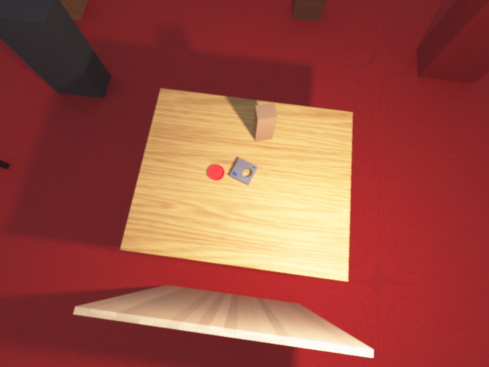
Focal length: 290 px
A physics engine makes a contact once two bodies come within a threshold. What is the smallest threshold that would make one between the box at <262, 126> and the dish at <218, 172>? 0.173 meters
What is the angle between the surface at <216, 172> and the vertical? 90°
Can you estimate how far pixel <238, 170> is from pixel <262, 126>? 0.191 meters
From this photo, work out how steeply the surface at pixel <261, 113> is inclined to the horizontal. 0°
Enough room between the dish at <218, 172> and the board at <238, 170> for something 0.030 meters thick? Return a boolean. false
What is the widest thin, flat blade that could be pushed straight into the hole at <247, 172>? 0.038 meters
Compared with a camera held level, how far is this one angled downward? 74°
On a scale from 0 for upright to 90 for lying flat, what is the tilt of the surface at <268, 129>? 0°
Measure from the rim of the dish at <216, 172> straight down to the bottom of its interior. 0.008 meters
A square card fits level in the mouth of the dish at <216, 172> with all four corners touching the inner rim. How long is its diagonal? 0.058 meters
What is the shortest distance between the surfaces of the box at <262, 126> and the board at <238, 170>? 0.098 meters
